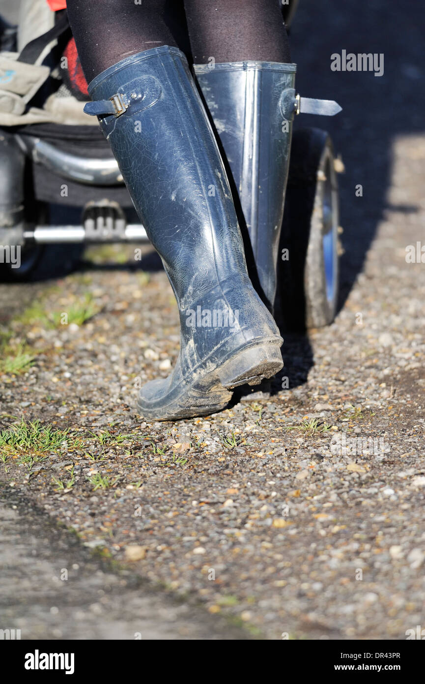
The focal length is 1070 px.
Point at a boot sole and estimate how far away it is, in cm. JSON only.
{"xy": [219, 383], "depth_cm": 114.8}
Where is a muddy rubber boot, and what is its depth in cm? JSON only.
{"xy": [185, 232], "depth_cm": 113.1}
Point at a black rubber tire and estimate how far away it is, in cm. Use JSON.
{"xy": [309, 234], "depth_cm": 148.8}
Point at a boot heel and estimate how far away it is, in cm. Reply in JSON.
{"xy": [251, 365], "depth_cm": 109.4}
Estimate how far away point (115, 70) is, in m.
1.135
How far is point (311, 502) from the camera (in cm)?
109.4
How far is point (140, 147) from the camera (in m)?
1.142
